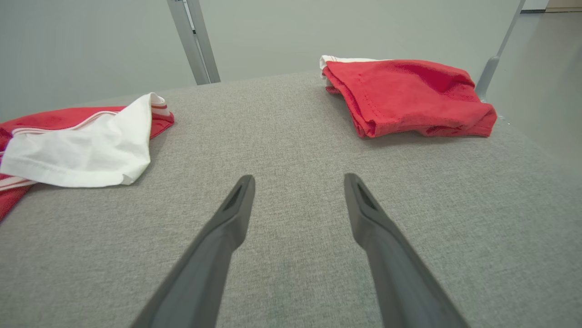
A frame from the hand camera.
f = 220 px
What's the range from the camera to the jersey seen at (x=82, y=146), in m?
0.211 m
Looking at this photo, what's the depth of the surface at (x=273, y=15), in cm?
61.6 cm
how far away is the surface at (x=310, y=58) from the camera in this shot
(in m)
0.705 m
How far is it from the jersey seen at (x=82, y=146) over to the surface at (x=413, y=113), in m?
0.315 m
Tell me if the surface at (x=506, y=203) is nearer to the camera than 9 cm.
no
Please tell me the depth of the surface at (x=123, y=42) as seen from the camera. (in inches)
23.3 in
